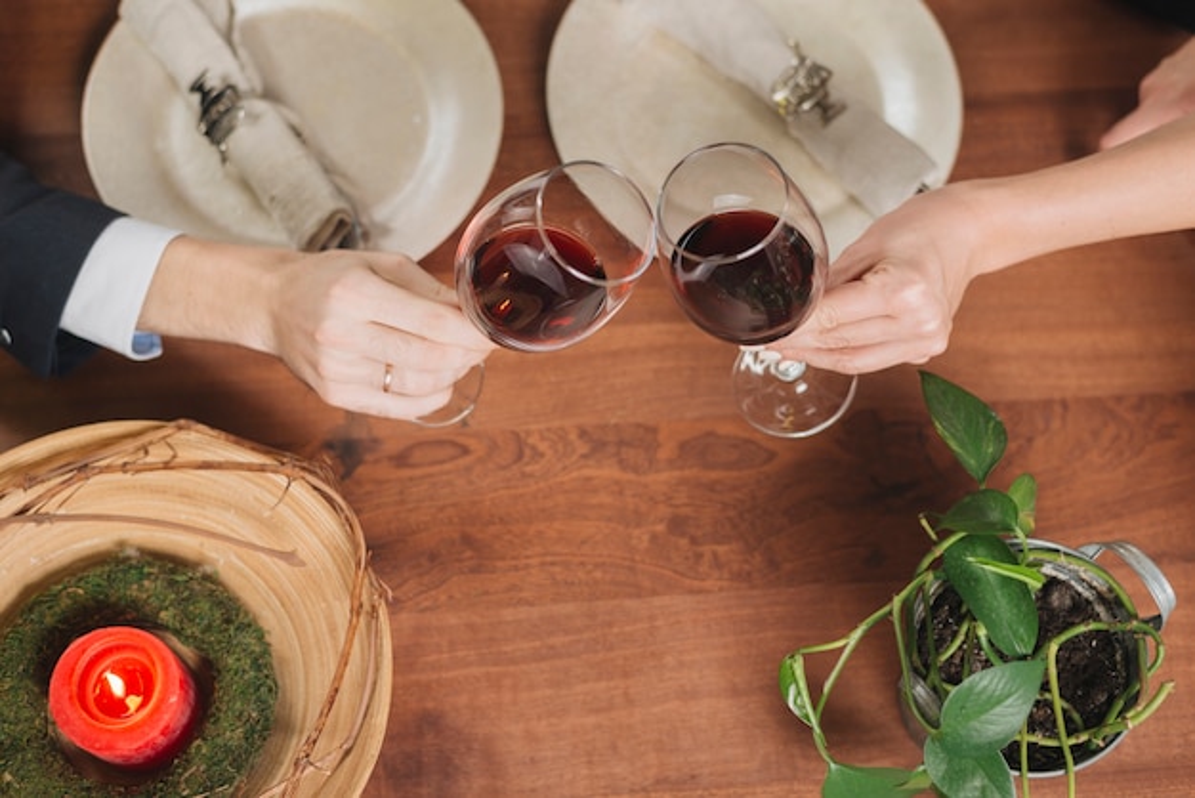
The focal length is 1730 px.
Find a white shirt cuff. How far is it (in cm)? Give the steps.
Position in the image: (117, 289)
Endpoints: (104, 346), (136, 220)
Size in pixels = √((136 - 104)² + (346 - 220)²) = 130 px
True size ≈ 7.6 cm
Depth = focal length · true size / size in pixels = 1730 · 7.6 / 130 = 101.1 cm
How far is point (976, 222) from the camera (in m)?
1.001
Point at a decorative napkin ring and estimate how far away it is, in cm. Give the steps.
Position in the image: (218, 111)
Endpoints: (205, 71), (224, 155)
Size in pixels = √((224 - 205)² + (155 - 71)²) = 86 px
True size ≈ 5.3 cm
Depth = focal length · true size / size in pixels = 1730 · 5.3 / 86 = 106.6 cm
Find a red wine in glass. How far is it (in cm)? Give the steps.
Position in the image: (745, 277)
Endpoints: (674, 251), (810, 298)
Size in pixels = √((810 - 674)² + (298 - 251)²) = 144 px
True size ≈ 7.5 cm
Depth = focal length · true size / size in pixels = 1730 · 7.5 / 144 = 90.1 cm
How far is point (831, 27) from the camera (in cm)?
112.3
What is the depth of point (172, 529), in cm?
96.4
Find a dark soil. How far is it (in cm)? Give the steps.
Position in the image: (1075, 665)
Endpoints: (934, 608), (1131, 703)
Size in pixels = √((1131 - 934)² + (703 - 608)²) = 219 px
True size ≈ 11.7 cm
Depth = focal length · true size / size in pixels = 1730 · 11.7 / 219 = 92.4 cm
